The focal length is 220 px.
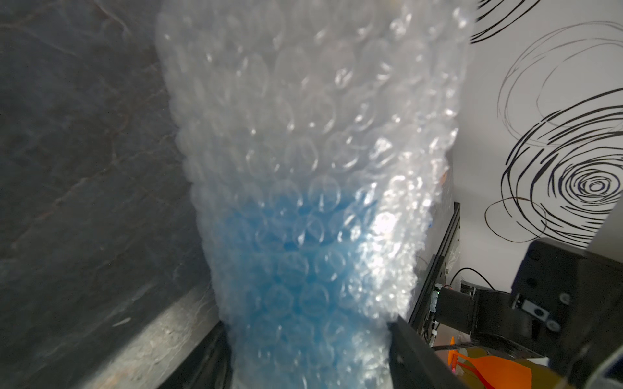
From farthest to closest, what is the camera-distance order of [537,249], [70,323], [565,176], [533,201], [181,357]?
[533,201]
[565,176]
[537,249]
[181,357]
[70,323]

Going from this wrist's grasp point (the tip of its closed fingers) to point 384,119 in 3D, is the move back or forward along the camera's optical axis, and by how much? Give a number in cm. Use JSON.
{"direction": "back", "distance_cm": 4.1}

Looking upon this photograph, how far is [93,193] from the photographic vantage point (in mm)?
80

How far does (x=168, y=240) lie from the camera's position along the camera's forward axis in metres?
0.099

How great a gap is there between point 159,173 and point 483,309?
507mm

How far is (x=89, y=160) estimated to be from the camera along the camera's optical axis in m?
0.078

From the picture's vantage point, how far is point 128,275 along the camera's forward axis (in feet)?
0.292

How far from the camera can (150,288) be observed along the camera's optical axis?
0.311 ft

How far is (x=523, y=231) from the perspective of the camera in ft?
1.790

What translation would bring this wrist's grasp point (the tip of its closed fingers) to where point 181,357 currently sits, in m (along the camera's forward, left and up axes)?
(0.011, 0.062, -0.023)

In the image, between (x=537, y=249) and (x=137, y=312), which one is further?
(x=537, y=249)

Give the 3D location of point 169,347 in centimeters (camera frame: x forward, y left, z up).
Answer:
(10.2, 6.6, -6.7)

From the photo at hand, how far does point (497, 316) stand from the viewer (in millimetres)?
356

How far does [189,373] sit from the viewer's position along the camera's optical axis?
6.2cm

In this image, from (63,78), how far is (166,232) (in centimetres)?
6.0

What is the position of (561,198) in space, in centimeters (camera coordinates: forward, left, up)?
(47.4, -55.0, -0.5)

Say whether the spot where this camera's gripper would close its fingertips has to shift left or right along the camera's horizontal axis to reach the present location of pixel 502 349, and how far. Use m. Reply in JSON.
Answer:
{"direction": "right", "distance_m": 0.305}

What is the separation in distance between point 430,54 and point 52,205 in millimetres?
123

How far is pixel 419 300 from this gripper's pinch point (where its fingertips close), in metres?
0.376

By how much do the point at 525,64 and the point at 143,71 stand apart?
61.3cm

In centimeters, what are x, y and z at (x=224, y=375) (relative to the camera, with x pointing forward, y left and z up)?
(8.0, 3.1, -6.2)

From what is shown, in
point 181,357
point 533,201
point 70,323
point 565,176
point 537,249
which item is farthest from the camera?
point 533,201

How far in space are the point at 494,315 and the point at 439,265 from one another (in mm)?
112

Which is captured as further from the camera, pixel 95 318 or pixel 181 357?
pixel 181 357

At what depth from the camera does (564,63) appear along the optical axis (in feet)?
1.297

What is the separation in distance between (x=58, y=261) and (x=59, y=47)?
6.7cm
